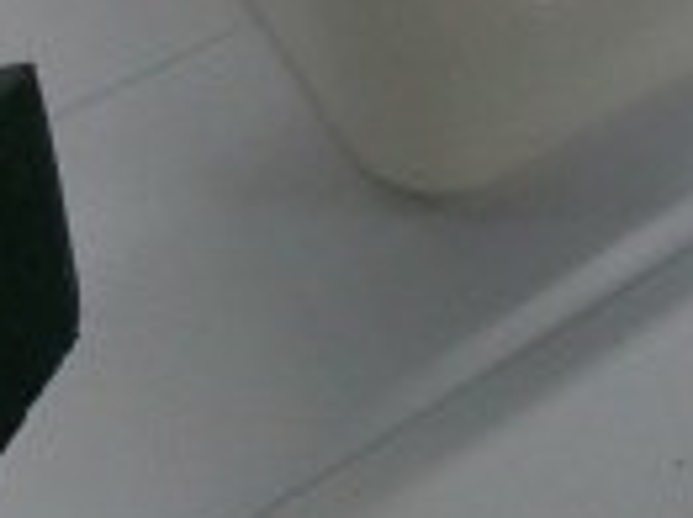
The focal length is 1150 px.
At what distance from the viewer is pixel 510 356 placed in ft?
0.649

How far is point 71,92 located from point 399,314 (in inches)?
3.30

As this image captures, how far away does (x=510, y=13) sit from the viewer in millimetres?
164

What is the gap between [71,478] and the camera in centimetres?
20.1

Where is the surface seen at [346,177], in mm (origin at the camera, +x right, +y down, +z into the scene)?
(1, -16, 220)

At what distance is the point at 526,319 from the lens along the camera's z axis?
0.659ft

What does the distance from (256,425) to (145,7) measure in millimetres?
97

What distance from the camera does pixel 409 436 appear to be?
0.638 feet

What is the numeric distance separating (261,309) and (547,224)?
0.175 ft

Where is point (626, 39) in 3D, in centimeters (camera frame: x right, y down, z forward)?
(4.7, -3.7, 18.8)

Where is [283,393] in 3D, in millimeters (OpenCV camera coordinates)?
(-10, 23, 202)

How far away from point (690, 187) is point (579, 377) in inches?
1.72

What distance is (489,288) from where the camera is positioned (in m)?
0.205

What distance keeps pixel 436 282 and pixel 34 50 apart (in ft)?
0.327

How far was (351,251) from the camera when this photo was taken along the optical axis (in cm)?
21.3

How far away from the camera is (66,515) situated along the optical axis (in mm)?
198

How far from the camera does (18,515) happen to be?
0.654ft
